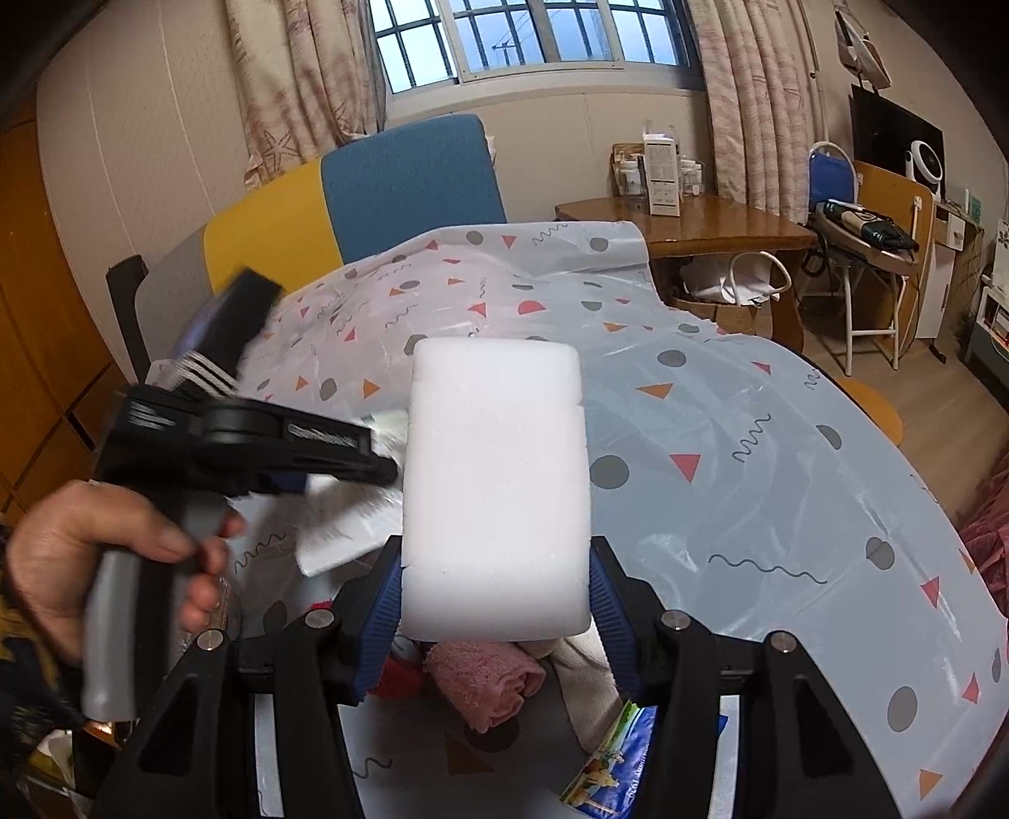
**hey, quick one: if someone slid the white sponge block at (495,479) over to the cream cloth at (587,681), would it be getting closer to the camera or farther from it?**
Farther

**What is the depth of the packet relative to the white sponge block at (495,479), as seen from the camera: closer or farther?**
Farther

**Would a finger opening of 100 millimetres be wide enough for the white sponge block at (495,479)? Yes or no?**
Yes

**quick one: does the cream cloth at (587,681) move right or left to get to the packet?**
Left

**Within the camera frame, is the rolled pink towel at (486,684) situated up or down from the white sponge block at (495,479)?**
Down

